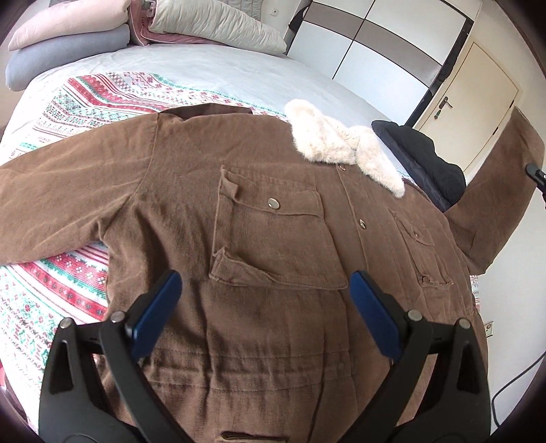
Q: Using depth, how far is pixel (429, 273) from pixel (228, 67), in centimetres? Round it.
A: roughly 84 cm
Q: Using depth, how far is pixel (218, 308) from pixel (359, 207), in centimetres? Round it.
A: roughly 24 cm
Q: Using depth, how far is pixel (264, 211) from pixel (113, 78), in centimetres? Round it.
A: roughly 43 cm
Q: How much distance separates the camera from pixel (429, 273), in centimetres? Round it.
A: 26 cm.
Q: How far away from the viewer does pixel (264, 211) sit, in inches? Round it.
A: Maybe 9 in.
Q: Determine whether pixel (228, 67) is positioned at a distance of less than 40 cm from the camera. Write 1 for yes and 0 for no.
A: 0
